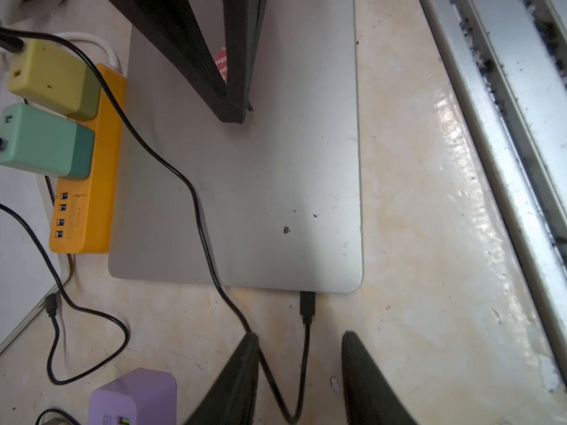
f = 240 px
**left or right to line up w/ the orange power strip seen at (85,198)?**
Easy: left.

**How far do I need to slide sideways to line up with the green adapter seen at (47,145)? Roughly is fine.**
181 millimeters to the left, roughly.

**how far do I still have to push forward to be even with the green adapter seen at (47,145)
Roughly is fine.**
112 millimeters more.

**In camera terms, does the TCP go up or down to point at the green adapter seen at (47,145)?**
Go up.

